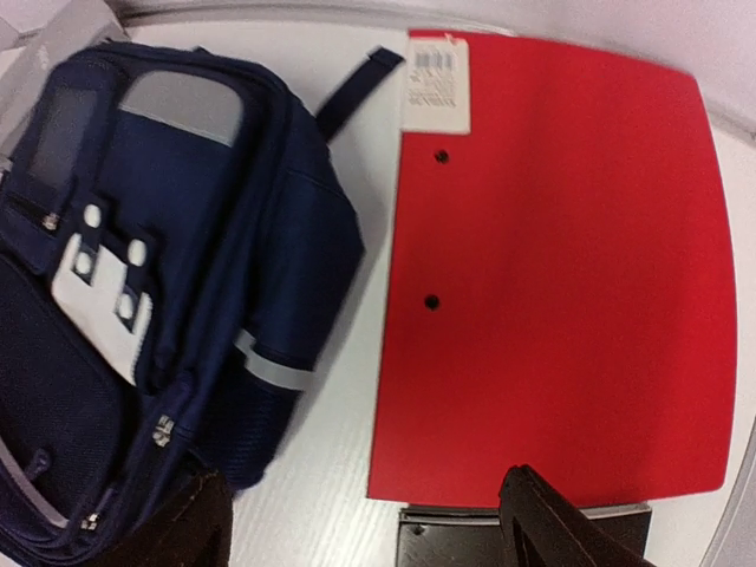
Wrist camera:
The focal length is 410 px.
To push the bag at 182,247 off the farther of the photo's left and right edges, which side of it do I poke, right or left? left
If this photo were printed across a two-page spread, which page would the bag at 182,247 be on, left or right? left
